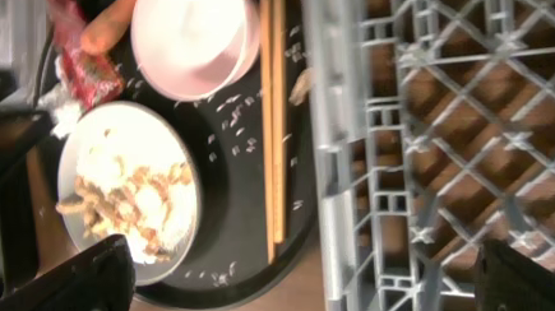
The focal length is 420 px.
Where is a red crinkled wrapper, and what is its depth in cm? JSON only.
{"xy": [95, 83], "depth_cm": 43.7}
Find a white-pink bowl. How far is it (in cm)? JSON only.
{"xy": [194, 23], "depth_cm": 39.9}
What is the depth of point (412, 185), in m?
0.323
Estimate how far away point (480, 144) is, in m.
0.307
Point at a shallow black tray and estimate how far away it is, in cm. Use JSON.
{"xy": [226, 260], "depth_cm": 40.1}
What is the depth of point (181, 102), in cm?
41.4
